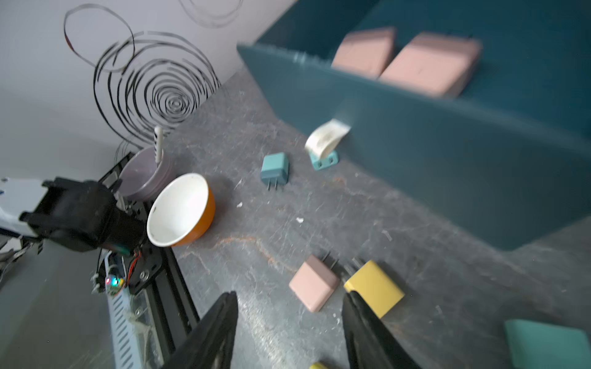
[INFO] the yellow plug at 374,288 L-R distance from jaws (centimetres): 8.5 to the right
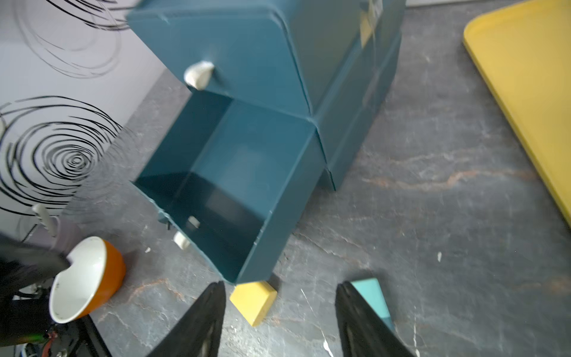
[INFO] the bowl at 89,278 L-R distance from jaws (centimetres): 34.2 to the left
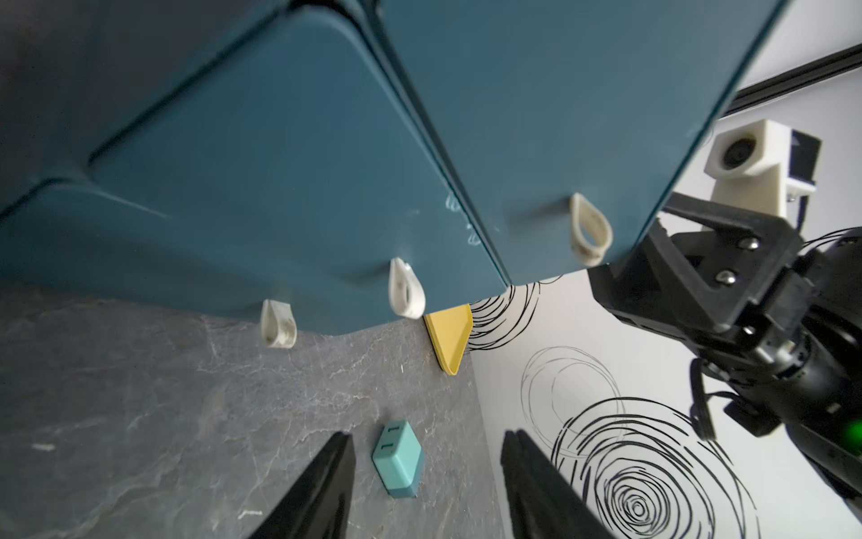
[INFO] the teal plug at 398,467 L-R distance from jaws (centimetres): 2.5 to the left
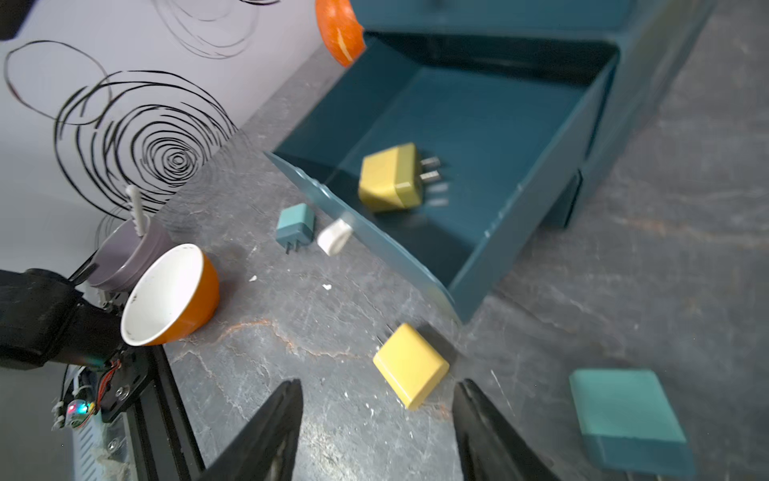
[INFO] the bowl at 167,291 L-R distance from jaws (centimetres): 27.7 to the left
